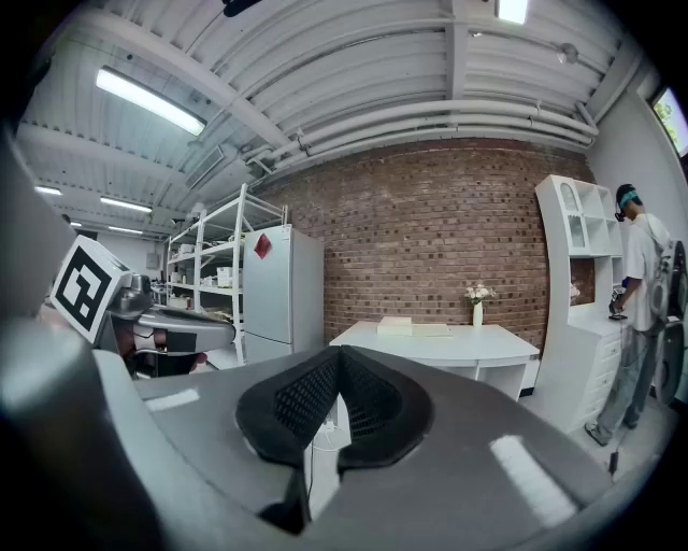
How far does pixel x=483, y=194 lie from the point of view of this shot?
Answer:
112 centimeters
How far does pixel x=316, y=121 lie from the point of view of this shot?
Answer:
147 centimeters
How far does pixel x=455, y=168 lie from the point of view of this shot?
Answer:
121 centimeters
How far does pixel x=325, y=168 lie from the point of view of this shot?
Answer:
174 centimeters
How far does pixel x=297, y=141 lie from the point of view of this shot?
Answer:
138 centimeters
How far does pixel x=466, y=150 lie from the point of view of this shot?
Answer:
116 centimeters
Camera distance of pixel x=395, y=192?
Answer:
142 centimeters
